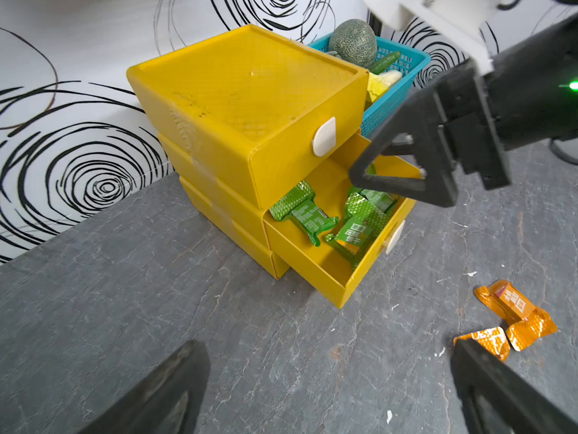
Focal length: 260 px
Sideways, where's the yellow drawer seen at column 240, row 95 compared to the fingertips? Tell me briefly.

Roughly 3.6 in to the left.

Along the approach axis only, how far from the fingertips to the green cookie packet seen at column 308, row 216? Tell me briefly.

8.9 in from the fingertips.

In this camera frame, is the yellow drawer seen at column 240, row 95 above or below where the gripper is pointing, i.e. should it move up or down? Tell me briefly.

Go up to aim at the yellow drawer seen at column 240, row 95.

How far in front of the end effector tip, along its axis, is the yellow drawer seen at column 240, row 95? Tell me briefly.

Close to 8.9 in.

Is the gripper's aim off the green cookie packet seen at column 308, row 216 by no more than 2 in?

no

